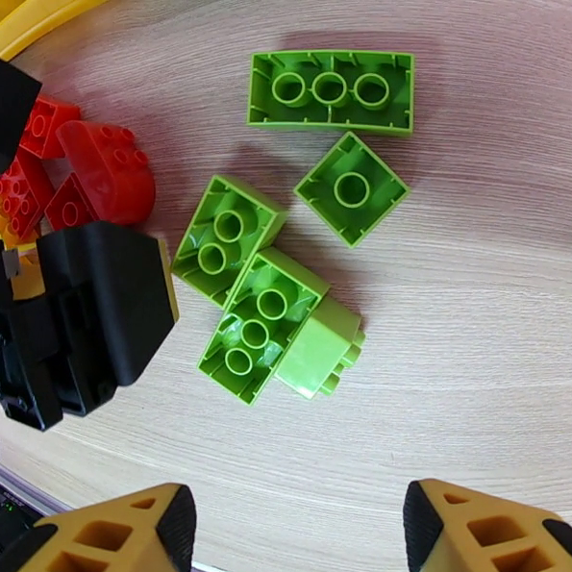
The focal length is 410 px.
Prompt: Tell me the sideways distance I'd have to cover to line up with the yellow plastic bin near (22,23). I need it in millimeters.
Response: 159 mm to the left

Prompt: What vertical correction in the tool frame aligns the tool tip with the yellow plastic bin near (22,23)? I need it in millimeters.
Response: 163 mm up

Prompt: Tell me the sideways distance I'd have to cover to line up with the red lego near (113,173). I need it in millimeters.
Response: 82 mm to the left

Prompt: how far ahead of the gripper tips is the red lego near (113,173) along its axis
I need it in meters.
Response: 0.112 m

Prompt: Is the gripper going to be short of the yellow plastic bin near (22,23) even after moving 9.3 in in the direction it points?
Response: no

